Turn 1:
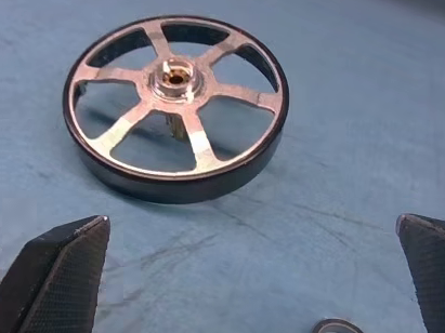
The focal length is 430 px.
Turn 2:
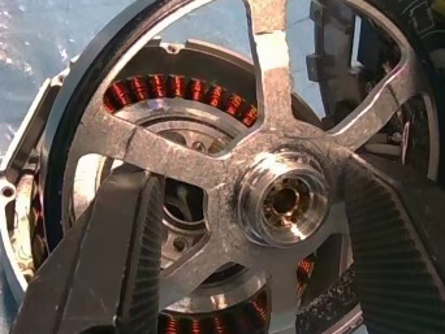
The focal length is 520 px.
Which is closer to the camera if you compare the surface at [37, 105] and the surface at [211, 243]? The surface at [211, 243].
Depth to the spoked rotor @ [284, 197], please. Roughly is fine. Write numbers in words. Nine centimetres.
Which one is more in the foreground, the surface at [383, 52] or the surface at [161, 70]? The surface at [383, 52].
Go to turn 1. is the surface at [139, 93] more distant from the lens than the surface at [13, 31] Nope.
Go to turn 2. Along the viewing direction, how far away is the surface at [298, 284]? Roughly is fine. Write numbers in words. Eleven centimetres.
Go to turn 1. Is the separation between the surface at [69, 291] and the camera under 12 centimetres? Yep.
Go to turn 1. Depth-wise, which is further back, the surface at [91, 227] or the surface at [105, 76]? The surface at [105, 76].
